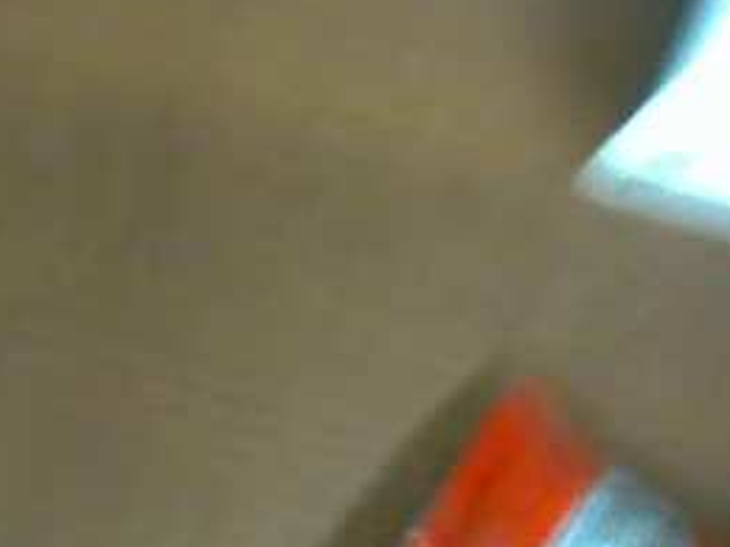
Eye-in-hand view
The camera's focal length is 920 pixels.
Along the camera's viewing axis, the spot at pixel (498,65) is 29.2 cm out.
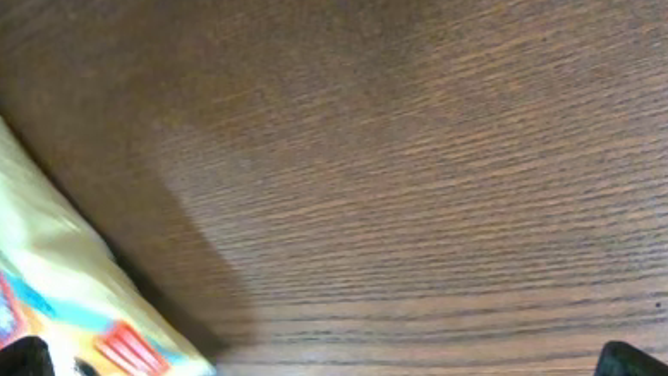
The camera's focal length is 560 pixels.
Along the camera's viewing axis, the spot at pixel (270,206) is 21.0 cm out.
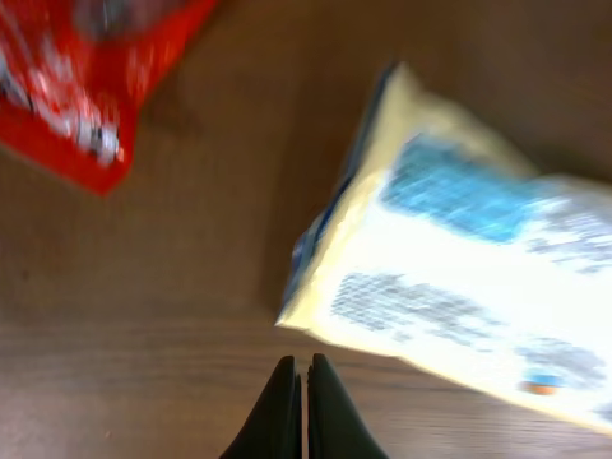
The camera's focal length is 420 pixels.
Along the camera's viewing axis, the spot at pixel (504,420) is 24.0 cm out.
